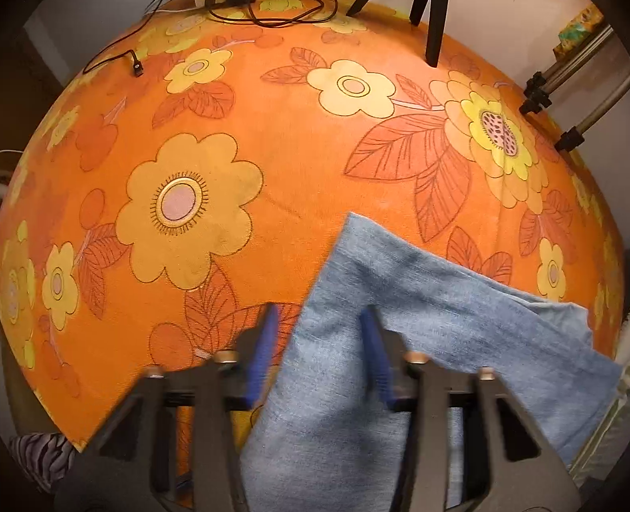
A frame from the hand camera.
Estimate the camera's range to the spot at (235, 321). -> About 4.9 inches.
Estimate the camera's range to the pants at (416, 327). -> About 4.9 inches.
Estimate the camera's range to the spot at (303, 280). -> About 5.2 inches.
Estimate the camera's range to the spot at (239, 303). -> About 5.0 inches.
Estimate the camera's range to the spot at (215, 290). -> About 5.0 inches.
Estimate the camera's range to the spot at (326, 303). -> About 5.0 inches.
